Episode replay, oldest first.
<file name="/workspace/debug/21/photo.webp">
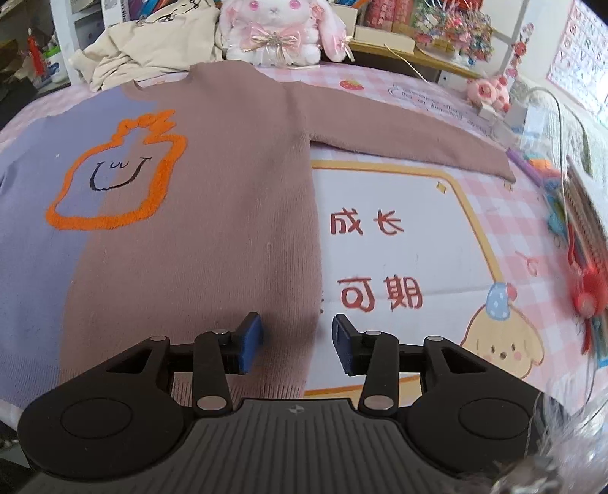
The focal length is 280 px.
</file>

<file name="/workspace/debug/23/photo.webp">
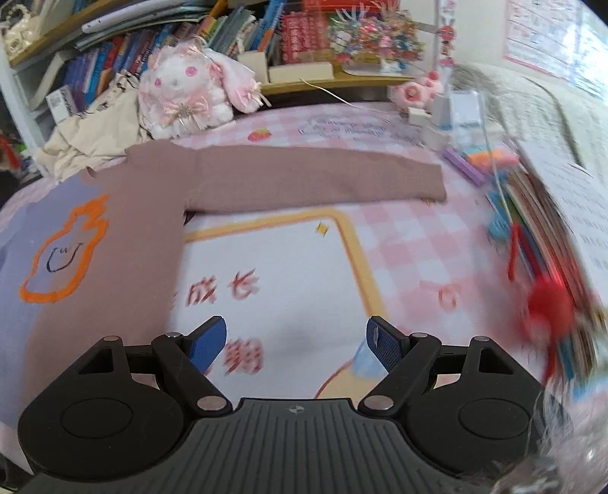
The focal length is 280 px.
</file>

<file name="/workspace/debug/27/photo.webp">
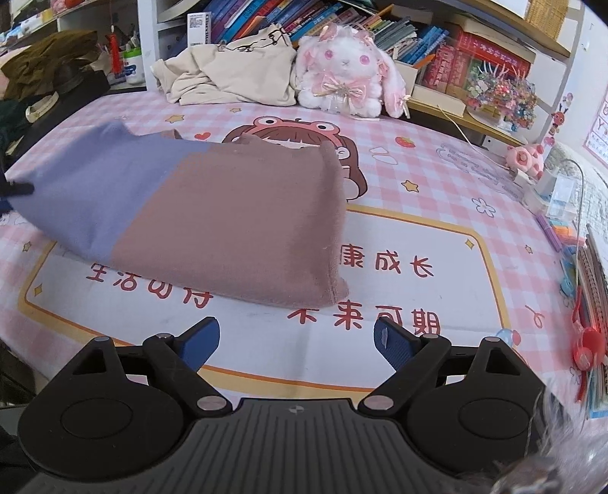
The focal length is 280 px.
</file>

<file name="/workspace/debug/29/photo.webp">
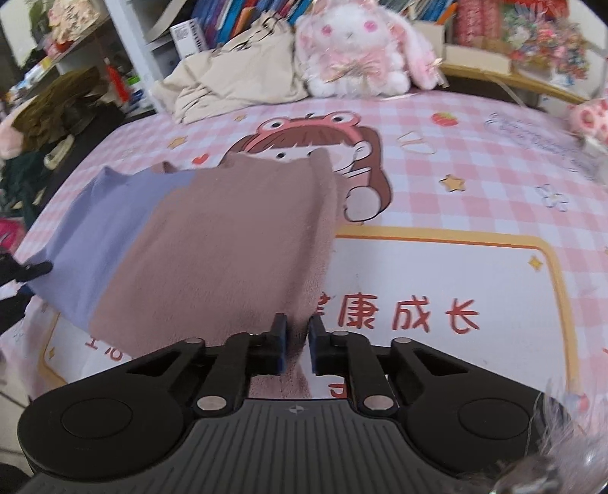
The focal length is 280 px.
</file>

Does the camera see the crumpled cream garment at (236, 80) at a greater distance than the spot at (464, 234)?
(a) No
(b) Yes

b

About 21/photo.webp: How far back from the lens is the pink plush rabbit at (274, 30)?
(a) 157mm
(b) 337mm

b

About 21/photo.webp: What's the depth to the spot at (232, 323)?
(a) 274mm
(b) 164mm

b

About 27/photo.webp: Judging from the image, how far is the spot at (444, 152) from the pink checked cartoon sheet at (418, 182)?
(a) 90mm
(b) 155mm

b

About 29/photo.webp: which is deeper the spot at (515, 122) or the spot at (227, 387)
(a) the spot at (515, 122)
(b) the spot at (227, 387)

a

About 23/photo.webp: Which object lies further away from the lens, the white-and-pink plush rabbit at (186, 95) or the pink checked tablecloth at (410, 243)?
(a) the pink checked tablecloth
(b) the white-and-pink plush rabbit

b

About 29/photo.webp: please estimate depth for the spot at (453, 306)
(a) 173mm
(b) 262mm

a

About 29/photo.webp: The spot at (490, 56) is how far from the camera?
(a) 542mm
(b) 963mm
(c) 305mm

c

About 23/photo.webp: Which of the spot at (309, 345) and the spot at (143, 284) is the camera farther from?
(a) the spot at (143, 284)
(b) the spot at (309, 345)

a

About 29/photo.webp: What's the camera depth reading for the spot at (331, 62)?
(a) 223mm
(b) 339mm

b

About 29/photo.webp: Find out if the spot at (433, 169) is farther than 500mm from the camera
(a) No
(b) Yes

a

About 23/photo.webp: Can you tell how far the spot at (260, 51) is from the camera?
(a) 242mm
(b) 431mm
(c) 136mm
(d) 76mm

b

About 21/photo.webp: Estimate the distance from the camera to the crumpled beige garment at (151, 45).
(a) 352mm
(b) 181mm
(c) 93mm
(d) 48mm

a

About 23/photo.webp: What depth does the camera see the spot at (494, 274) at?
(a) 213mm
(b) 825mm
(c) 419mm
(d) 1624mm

a

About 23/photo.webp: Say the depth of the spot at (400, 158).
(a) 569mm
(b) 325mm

b

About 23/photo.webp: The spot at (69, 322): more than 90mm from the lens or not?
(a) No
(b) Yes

b

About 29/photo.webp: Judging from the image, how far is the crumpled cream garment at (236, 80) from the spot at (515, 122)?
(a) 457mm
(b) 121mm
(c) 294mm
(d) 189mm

a

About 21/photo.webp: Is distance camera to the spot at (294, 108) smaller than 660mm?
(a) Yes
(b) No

a

